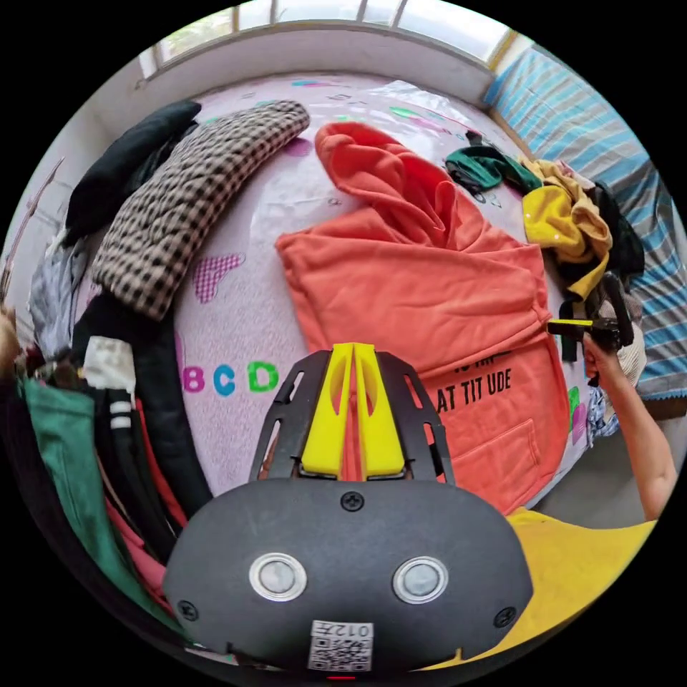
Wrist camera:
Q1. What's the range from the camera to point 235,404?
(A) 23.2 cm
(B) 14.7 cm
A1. (A)

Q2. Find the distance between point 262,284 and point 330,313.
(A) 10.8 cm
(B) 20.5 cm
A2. (A)

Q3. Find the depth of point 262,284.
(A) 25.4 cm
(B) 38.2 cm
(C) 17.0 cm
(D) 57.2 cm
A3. (A)

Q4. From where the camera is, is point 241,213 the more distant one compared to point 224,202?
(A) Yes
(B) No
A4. (A)

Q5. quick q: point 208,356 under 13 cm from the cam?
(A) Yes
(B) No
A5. (B)

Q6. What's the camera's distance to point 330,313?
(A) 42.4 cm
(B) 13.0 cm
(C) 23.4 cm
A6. (C)

